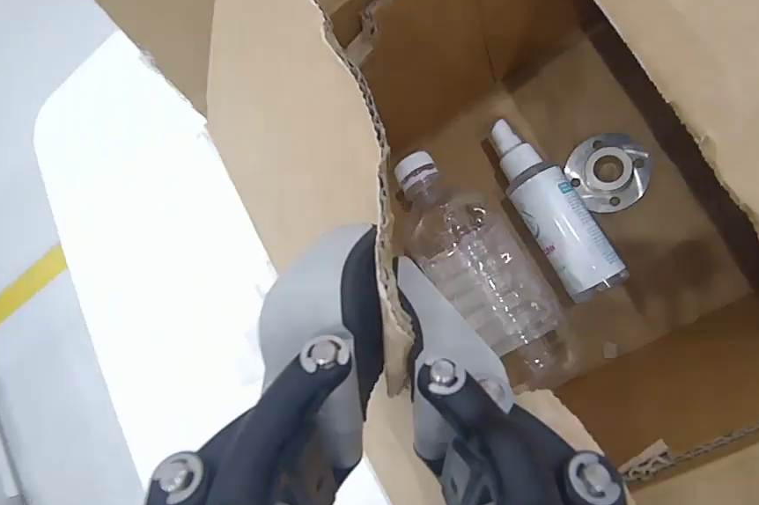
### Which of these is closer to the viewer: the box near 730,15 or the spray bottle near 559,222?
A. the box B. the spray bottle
A

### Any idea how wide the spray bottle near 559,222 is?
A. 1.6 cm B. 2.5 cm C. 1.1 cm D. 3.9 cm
D

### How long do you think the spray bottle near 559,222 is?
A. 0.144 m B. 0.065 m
A

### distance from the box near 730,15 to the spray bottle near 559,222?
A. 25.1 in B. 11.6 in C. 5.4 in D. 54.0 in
C

